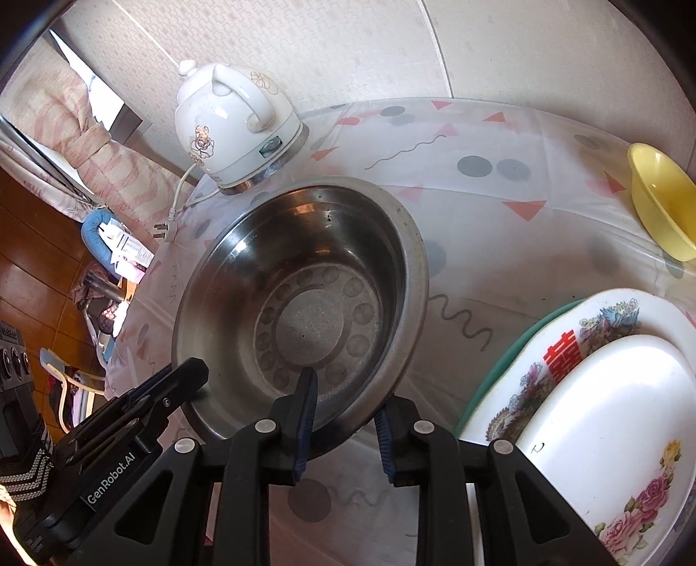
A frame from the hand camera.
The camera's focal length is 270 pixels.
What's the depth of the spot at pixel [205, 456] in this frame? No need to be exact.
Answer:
7 centimetres.
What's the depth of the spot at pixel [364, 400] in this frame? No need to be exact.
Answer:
9 centimetres.
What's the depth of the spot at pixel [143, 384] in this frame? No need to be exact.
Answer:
14 centimetres.
